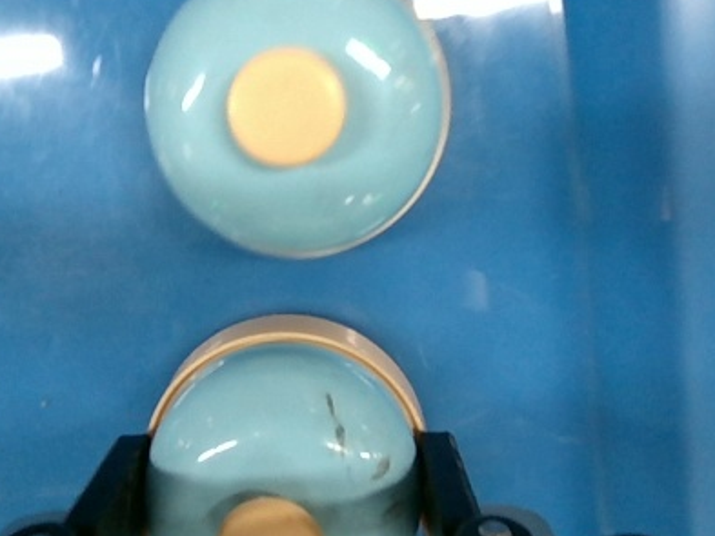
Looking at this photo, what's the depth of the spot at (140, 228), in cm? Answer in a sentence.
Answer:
It's 16.5cm away.
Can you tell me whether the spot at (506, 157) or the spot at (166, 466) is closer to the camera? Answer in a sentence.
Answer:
That's the spot at (166, 466).
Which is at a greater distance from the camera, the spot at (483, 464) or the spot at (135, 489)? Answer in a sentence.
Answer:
The farther one is the spot at (483, 464).
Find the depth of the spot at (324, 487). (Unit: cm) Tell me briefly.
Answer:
Close to 13.1cm.
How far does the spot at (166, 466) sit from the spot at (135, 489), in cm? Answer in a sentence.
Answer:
I get 1.1cm.
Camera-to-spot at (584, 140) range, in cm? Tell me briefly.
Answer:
Roughly 15.8cm from the viewpoint.
